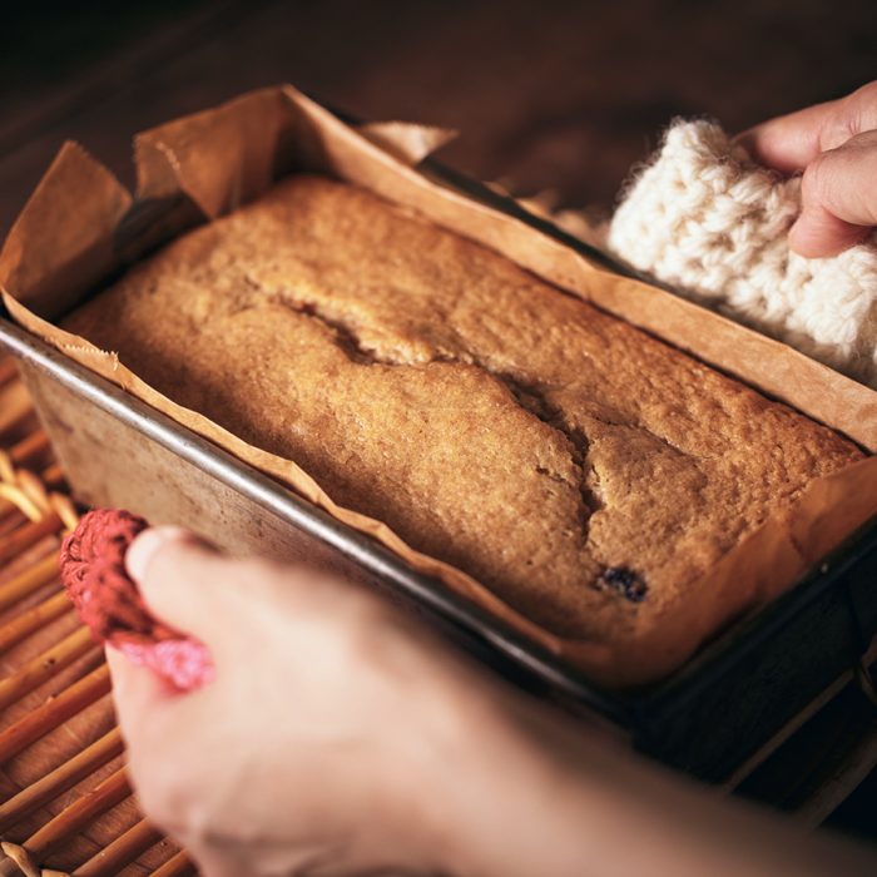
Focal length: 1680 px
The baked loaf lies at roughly 19.2 inches from the camera.
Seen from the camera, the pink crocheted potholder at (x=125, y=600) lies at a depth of 16.1 inches.
